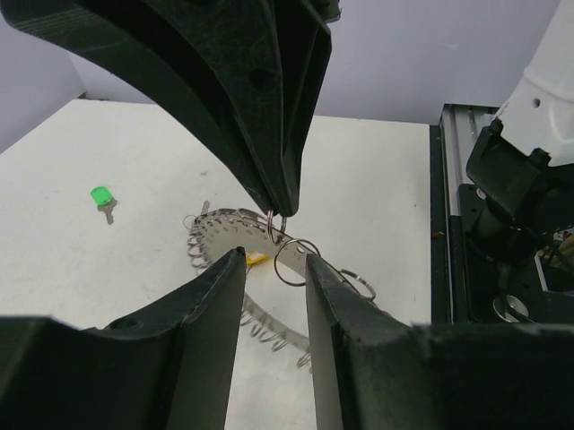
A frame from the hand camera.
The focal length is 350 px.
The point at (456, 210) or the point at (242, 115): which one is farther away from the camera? point at (456, 210)
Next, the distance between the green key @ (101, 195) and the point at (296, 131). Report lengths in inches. 17.1
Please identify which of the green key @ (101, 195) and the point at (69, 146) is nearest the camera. green key @ (101, 195)
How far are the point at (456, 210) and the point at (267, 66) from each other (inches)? 15.9
